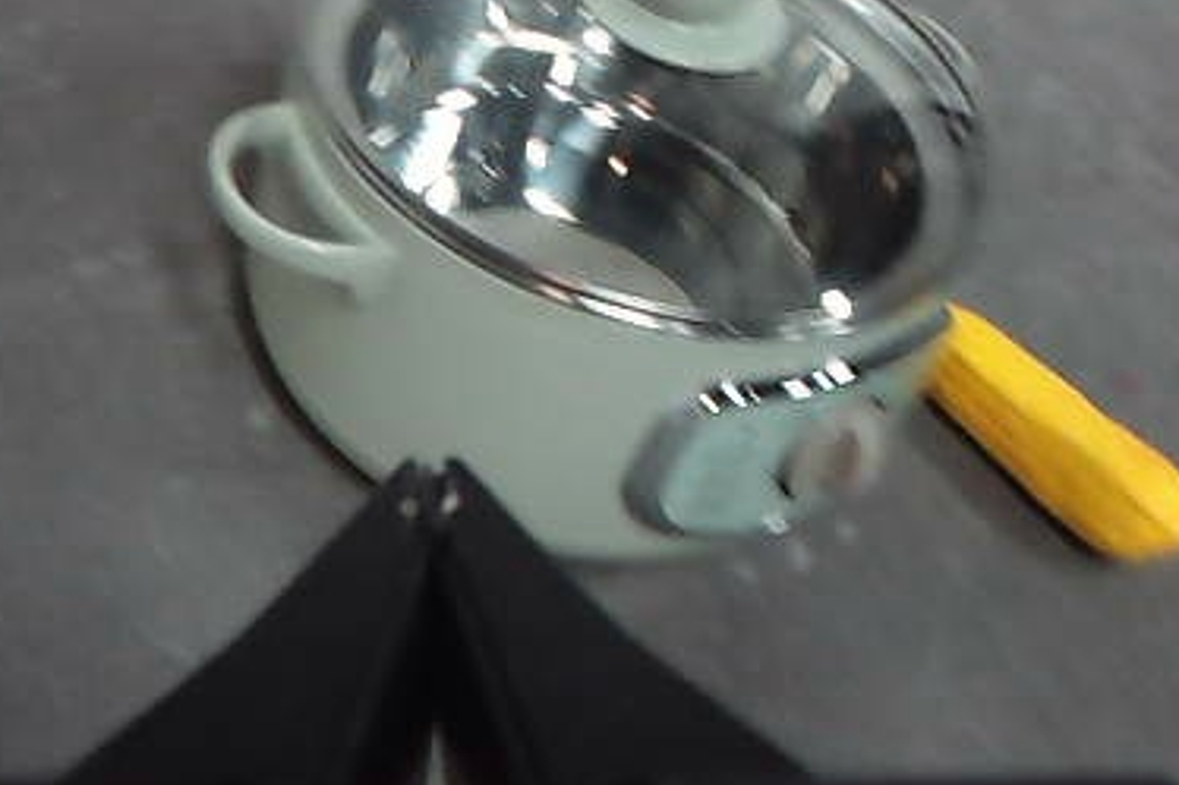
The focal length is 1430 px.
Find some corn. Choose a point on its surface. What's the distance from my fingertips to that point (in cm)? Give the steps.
Where the fingertips would meet: pixel (429, 508), depth ~ 13.3 cm
Corn: pixel (1057, 433), depth ~ 53.8 cm
Forward = object depth - fingertip depth = 53.8 - 13.3 = 40.5 cm
Right of the fingertips ~ 23.5 cm
Down from the fingertips ~ 5.3 cm
Straight-line distance = sqrt(forward**2 + right**2 + down**2) = sqrt(40.5**2 + 23.5**2 + 5.3**2) = 47.1 cm
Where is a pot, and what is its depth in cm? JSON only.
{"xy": [616, 250], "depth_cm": 59.9}
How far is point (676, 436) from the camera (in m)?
0.417
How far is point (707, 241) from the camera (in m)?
0.580
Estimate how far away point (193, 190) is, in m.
0.593
